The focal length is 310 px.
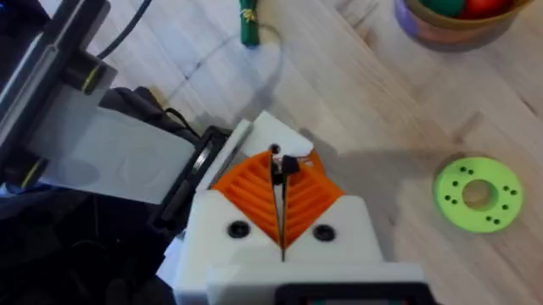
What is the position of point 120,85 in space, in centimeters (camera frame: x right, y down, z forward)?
(-24.9, -10.0, 49.8)

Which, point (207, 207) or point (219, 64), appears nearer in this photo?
point (207, 207)

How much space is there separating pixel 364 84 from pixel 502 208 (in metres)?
0.22

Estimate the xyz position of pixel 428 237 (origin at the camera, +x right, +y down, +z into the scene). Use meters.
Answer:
(0.192, 0.113, 0.390)

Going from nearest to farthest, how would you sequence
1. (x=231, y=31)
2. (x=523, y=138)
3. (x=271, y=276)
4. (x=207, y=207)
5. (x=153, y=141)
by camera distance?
(x=271, y=276), (x=207, y=207), (x=153, y=141), (x=523, y=138), (x=231, y=31)

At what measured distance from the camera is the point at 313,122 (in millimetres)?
425

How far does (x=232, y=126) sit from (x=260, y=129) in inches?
8.02

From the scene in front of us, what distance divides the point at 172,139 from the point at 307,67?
25.0 centimetres

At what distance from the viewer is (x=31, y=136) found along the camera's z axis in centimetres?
16.5

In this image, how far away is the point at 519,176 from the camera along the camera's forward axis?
367mm

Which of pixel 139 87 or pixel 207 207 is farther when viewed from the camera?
pixel 139 87

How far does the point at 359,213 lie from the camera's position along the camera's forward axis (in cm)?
15.5

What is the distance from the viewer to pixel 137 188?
22.8 cm

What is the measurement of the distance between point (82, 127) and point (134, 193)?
0.06m

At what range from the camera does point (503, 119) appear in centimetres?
37.2

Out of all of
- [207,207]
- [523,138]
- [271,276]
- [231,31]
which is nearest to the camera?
[271,276]

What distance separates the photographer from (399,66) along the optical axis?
15.75 inches

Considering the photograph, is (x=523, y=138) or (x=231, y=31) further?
(x=231, y=31)

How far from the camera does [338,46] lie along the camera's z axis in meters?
0.42

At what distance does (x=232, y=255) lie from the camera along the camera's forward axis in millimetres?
124

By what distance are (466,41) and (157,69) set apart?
43.0 centimetres

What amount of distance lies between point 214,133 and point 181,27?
0.30 metres

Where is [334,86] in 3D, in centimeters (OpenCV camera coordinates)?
(8.0, -8.3, 41.9)
